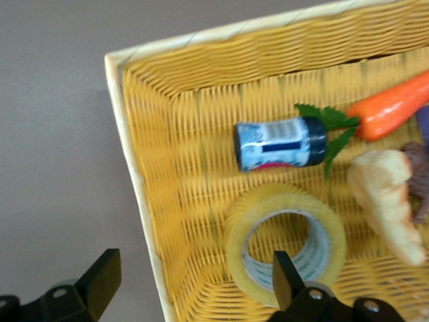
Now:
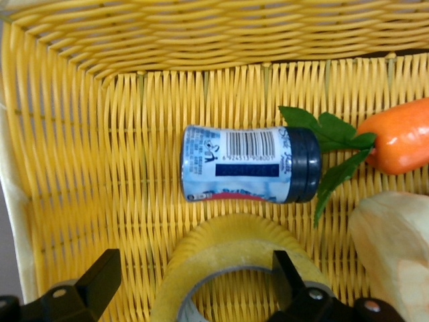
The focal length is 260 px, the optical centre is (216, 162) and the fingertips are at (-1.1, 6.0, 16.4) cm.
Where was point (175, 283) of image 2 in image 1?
[239, 229]
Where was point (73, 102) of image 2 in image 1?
[157, 115]
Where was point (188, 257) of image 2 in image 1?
[245, 211]
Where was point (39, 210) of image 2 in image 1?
[149, 187]
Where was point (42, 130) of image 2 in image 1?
[145, 135]
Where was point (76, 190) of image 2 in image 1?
[163, 174]
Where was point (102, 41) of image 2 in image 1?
[177, 73]
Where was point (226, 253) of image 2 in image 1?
[268, 205]
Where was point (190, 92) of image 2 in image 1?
[230, 99]
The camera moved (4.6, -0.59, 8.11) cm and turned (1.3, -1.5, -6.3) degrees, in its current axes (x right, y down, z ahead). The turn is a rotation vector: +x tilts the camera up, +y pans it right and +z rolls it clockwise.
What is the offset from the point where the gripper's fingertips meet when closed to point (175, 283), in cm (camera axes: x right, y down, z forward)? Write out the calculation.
Same point in image 1: (239, 229)
Lens distortion: small
Without the rotation = (239, 229) rotated by (-1.3, 1.5, 6.3) degrees = (238, 238)
Parallax in x = 238 − 175 = 63 px
Pixels from centre = 238 − 216 = 22 px
Depth = (focal length × move right − pixels from centre × move ahead) ÷ parallax = (260 × 4.6 − 22 × 8.11) ÷ 63 = (1196 − 178.42) ÷ 63 = 1017.58 ÷ 63 = 16.2 cm
Right of the camera = (x − centre x) × depth ÷ focal length = (175 − 216) × 16.2 ÷ 260 = -2.6 cm
Down from the camera = (y − centre y) × depth ÷ focal length = (283 − 162) × 16.2 ÷ 260 = 7.5 cm
Offset = (right, down, depth) − fingertips = (-2.6, 7.5, 16.2) − (-1.1, 6.0, 16.4) = (-1.5, 1.5, -0.2) cm
Would closing now pinch that exact spot? maybe
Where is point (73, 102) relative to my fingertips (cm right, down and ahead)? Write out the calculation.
Same point in image 1: (157, 115)
Lens distortion: small
Without the rotation = (157, 115) rotated by (-1.3, 1.5, 6.3) degrees = (169, 116)
Parallax in x = 169 − 73 = 96 px
Pixels from centre = 169 − 216 = -47 px
Depth = (focal length × move right − pixels from centre × move ahead) ÷ parallax = (260 × 4.6 − (-47) × 8.11) ÷ 96 = (1196 − (-381.17)) ÷ 96 = 1577.17 ÷ 96 = 16.4 cm
Right of the camera = (x − centre x) × depth ÷ focal length = (73 − 216) × 16.4 ÷ 260 = -9.0 cm
Down from the camera = (y − centre y) × depth ÷ focal length = (102 − 162) × 16.4 ÷ 260 = -3.8 cm
Offset = (right, down, depth) − fingertips = (-9.0, -3.8, 16.4) − (-1.1, 6.0, 16.4) = (-7.9, -9.8, 0.0) cm
Would closing now pinch that exact spot? no
